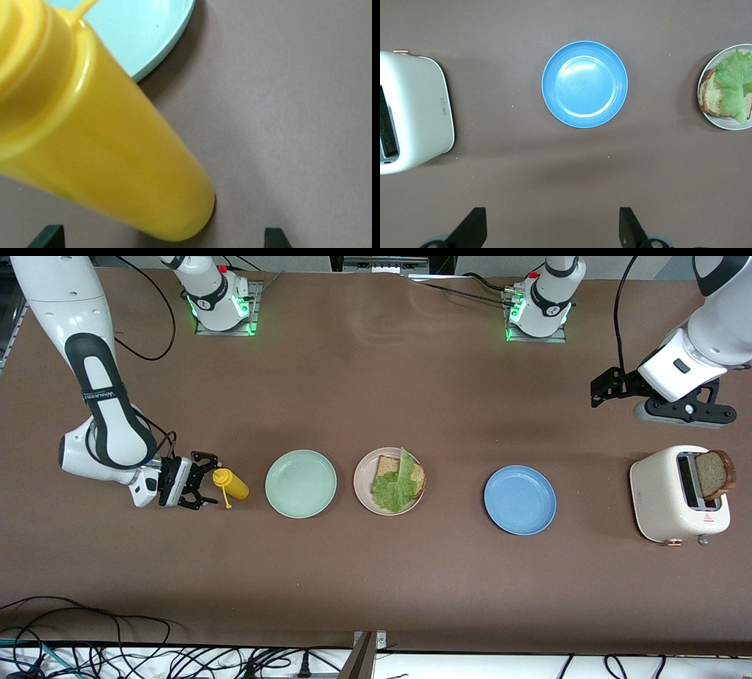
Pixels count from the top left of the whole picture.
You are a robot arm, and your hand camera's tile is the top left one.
[request] What about the mint-green plate at pixel <131, 0>, within 10 cm of the jaw tips? Reply YES or NO.
[reply] NO.
[request] What about the yellow squeeze bottle at pixel <55, 110>, within 6 cm of the jaw tips? Reply YES or NO.
[reply] NO.
